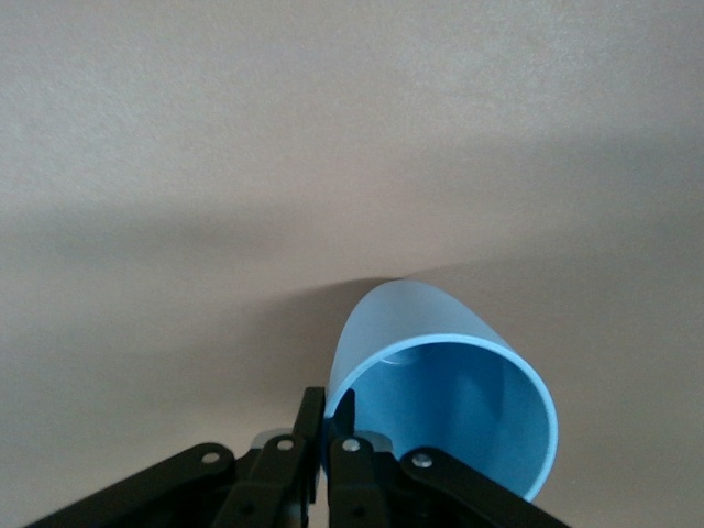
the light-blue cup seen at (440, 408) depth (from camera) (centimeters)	19.7
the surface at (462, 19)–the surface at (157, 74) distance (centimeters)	14.6
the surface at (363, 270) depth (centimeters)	23.2
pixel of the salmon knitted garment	not found
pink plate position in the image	can't see any pink plate
